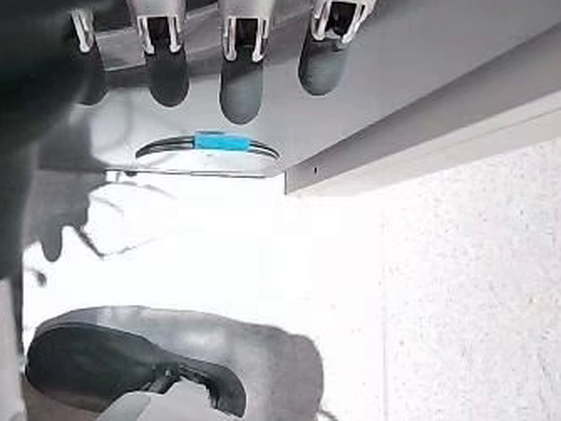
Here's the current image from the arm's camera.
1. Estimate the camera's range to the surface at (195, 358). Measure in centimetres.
47.1 cm
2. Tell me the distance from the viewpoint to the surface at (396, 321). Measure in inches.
21.0 in
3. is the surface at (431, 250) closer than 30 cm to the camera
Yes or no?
No
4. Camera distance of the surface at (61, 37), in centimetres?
6.0 cm
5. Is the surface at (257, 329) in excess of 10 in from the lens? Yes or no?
Yes
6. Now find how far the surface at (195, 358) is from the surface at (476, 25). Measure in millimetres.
361 mm
